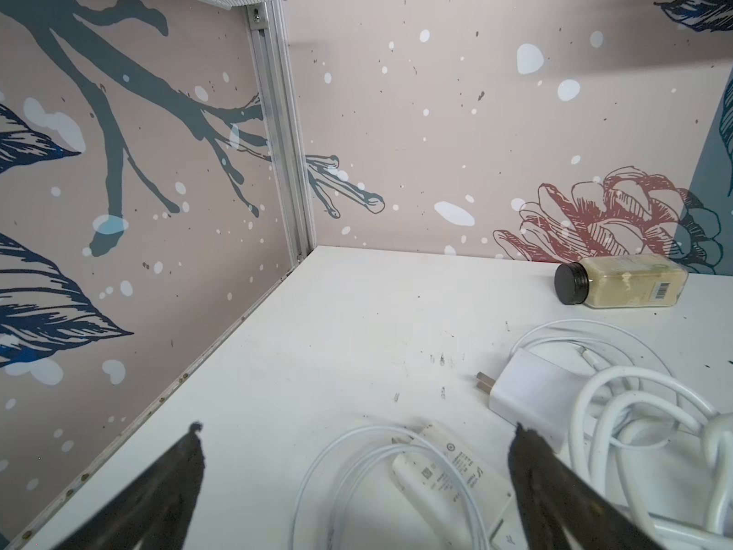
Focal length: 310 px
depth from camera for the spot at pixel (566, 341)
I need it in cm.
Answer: About 31.4 cm.
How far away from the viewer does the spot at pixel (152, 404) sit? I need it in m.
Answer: The depth is 0.335 m.
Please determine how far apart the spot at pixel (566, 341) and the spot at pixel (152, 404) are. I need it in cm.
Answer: Roughly 44.2 cm in a straight line.
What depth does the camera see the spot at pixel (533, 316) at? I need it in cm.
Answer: Looks like 34.7 cm.
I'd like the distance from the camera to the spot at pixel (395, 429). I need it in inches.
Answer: That's 9.4 in.
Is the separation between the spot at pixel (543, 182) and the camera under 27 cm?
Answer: No
